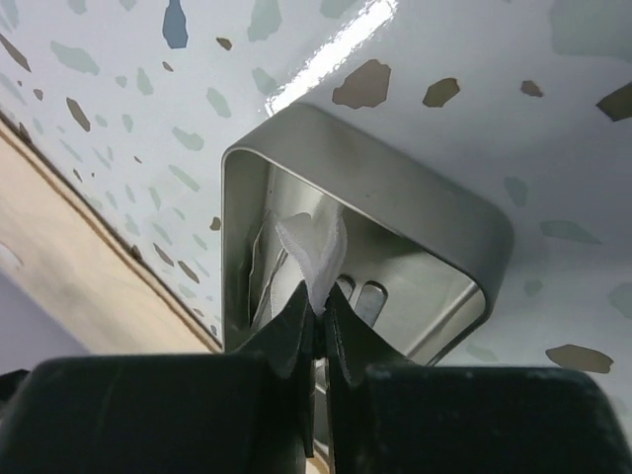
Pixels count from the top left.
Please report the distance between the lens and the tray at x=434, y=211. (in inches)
roughly 4.0 in

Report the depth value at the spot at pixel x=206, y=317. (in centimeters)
roughly 30.0 cm

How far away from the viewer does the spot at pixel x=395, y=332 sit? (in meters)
roughly 0.176 m

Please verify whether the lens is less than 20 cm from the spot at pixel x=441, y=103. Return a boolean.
true

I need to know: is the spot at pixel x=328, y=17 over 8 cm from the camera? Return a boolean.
true

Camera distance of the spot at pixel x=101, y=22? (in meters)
roughly 0.150 m

